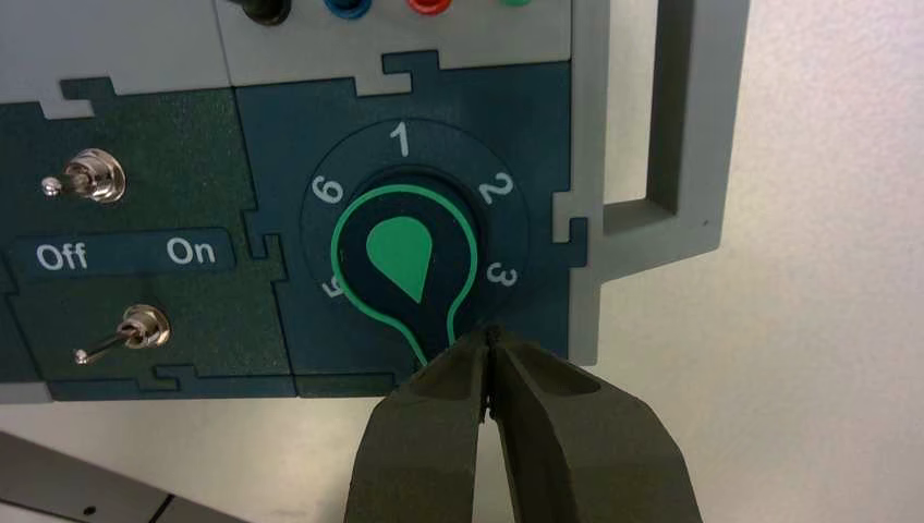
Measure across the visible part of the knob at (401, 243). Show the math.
True size ≈ 4.2 cm
Opposite edges: (352, 201), (465, 299)
Size in the image = sqrt((465 - 352)^2 + (299 - 201)^2) = 150 px
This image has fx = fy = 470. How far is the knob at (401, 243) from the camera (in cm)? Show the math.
Distance from the camera = focal length * true size / size in the image = 470 * 4.2 / 150 = 13.2 cm
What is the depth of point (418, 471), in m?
0.070
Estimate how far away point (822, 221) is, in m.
0.227
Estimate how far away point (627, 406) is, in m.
0.083
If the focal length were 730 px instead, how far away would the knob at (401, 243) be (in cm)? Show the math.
Distance from the camera = focal length * true size / size in the image = 730 * 4.2 / 150 = 20.4 cm
